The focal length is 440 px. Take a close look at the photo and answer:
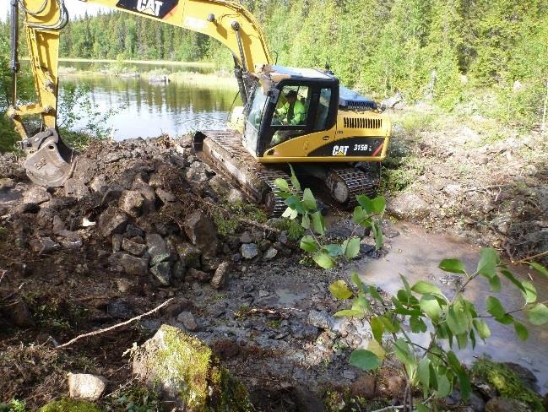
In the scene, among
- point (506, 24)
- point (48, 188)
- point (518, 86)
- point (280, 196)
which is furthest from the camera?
point (506, 24)

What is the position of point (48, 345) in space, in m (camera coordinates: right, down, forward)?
(-1.65, 1.02, 3.21)

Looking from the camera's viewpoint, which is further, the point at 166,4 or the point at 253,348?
the point at 166,4

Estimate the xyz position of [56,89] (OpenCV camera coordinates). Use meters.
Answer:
(-3.74, -2.01, 7.51)

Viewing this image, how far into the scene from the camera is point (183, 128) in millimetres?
18578

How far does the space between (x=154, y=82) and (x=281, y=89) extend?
121 ft

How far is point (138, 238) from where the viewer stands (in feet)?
19.4

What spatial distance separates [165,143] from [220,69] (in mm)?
50763

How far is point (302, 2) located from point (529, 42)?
49151mm

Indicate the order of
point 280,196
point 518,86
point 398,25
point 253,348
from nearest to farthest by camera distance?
point 280,196, point 253,348, point 518,86, point 398,25

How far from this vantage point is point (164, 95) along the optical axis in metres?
30.2

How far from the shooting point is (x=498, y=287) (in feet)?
4.23

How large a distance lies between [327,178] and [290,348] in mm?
4796

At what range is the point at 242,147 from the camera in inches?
364

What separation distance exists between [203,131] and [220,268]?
5.49m

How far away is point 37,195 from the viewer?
22.4 ft

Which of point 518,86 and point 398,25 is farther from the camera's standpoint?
point 398,25

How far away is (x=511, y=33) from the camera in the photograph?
25.0 m

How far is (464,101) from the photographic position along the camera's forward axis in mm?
18734

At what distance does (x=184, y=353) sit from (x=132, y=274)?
10.5 feet

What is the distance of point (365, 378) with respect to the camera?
4188 mm

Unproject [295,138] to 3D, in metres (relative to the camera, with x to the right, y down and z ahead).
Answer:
(0.40, -1.24, 7.98)

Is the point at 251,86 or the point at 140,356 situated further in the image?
the point at 251,86
